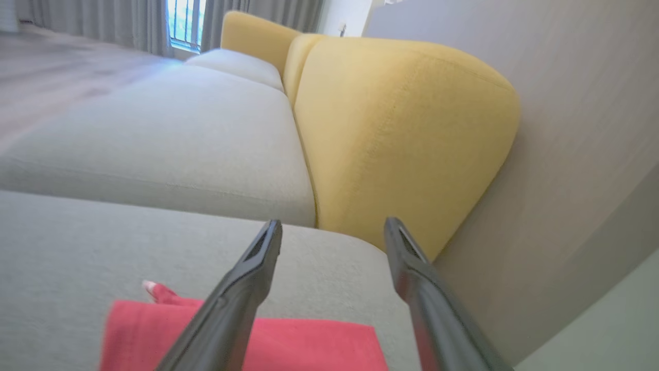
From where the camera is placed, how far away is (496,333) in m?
0.497

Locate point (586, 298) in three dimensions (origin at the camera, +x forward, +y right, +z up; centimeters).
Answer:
(49.1, 52.0, -18.8)

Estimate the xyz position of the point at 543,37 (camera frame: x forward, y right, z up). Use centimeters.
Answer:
(46.1, 40.8, 32.1)

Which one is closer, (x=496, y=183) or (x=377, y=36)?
(x=496, y=183)

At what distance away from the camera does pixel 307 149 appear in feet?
2.590

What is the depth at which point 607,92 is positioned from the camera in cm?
35.7

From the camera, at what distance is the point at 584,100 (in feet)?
1.267

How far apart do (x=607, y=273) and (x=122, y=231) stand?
77.6 centimetres

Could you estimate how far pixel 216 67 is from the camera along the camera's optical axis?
1.378 meters

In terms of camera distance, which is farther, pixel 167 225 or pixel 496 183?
pixel 496 183

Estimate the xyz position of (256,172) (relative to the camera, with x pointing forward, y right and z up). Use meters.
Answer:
(0.519, -0.152, 0.068)

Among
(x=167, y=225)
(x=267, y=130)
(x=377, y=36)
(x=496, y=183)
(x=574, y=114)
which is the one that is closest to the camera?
(x=167, y=225)

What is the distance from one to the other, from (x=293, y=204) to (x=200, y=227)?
0.224m

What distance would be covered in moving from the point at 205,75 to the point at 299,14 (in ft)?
8.138

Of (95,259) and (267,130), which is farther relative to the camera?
(267,130)

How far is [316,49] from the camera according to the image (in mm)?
1148

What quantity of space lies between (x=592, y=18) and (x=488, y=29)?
24.7 cm

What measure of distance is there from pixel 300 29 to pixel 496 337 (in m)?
3.473

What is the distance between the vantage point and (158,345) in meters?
0.152

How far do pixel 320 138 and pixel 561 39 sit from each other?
0.518 metres

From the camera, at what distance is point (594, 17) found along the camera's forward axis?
0.379 metres

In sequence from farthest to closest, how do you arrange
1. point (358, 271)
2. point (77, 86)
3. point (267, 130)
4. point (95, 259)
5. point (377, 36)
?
point (77, 86)
point (377, 36)
point (267, 130)
point (358, 271)
point (95, 259)

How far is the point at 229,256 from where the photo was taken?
0.292m
